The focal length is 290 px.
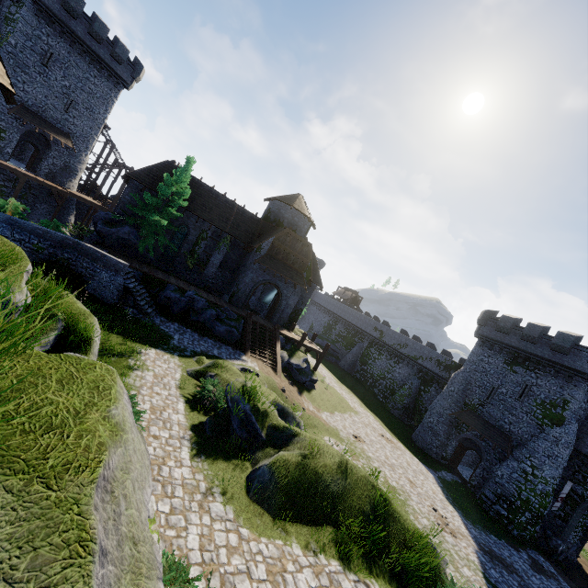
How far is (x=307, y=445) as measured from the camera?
35.4 ft

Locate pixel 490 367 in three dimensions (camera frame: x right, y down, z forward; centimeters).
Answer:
(2071, 771, 3105)

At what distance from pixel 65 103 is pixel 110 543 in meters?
43.3

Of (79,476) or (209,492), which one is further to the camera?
(209,492)

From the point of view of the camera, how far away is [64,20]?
27.8m

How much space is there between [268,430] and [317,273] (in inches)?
978

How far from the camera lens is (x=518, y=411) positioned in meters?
27.4

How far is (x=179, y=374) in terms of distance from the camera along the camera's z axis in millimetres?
14125

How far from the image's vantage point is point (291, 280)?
2898 cm

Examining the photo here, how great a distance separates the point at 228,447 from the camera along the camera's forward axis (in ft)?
33.3

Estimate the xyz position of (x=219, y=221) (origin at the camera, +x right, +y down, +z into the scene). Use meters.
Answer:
(-7.31, -7.04, 28.69)

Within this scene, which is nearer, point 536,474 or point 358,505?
point 358,505

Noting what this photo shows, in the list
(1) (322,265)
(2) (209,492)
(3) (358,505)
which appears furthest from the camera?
(1) (322,265)

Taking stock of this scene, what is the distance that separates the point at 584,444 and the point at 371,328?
2980 cm

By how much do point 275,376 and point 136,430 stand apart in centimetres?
2121

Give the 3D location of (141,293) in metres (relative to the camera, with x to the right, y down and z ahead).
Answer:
(-10.46, -0.03, 20.09)

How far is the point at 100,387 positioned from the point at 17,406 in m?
0.54

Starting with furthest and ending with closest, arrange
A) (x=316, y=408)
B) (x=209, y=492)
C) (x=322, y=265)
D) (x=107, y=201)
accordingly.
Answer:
(x=322, y=265) → (x=107, y=201) → (x=316, y=408) → (x=209, y=492)

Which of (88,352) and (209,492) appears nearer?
(209,492)

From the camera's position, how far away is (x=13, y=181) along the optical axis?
30.2 m

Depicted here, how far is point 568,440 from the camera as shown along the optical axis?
24172mm

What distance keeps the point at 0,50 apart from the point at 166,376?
34.7 metres

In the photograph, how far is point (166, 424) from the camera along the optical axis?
9797mm
